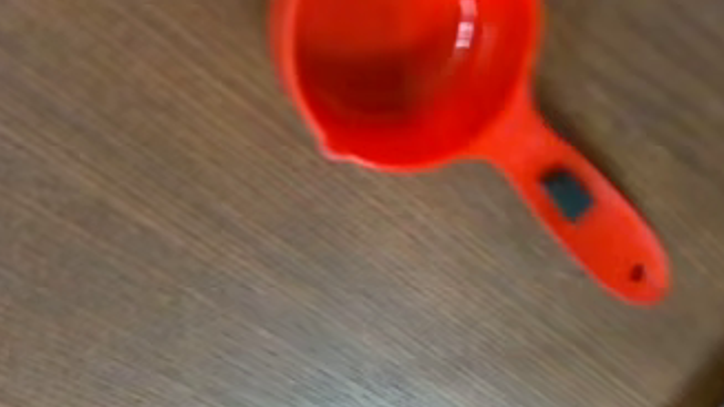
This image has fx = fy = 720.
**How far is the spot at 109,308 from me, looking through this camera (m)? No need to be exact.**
Its depth is about 0.18 m.

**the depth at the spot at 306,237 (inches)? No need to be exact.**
Around 8 in.

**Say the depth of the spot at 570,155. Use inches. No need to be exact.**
7 in.

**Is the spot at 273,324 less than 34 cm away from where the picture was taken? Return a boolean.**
True

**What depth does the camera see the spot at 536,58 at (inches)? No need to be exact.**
I'd estimate 8 in.

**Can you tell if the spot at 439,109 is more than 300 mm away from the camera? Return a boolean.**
False

